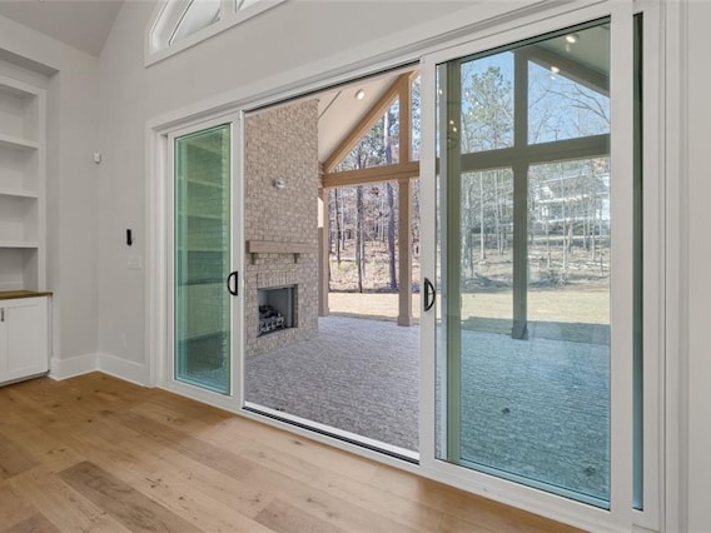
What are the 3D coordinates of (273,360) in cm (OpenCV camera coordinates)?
(-98, 112, 436)

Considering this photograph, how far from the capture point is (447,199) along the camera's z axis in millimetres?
1957

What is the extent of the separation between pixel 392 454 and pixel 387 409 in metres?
0.79

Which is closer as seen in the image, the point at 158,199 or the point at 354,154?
the point at 158,199

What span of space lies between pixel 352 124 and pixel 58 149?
5.28 metres

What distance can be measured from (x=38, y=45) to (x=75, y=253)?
1.92 meters

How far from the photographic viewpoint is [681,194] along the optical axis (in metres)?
1.49

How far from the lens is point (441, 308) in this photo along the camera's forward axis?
1984mm

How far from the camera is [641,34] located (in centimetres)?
159

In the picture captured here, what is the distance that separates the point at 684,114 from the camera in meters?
1.49

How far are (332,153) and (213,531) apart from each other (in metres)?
7.05

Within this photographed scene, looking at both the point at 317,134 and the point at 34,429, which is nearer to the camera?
the point at 34,429

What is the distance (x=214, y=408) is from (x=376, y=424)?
4.11 feet

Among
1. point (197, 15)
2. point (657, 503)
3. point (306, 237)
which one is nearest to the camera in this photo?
point (657, 503)

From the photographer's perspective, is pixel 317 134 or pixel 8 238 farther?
pixel 317 134

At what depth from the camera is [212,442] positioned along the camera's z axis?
231 centimetres

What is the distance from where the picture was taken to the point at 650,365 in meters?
1.56

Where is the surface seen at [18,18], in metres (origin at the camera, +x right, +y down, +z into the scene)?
(-2.95, -2.17, 3.11)

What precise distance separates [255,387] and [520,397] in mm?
2428

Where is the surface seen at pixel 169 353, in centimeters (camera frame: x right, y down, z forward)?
(-164, 77, 319)

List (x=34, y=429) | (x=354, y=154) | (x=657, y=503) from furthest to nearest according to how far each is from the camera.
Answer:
(x=354, y=154) → (x=34, y=429) → (x=657, y=503)

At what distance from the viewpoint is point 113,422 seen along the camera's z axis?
254 cm

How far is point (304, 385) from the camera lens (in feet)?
11.4
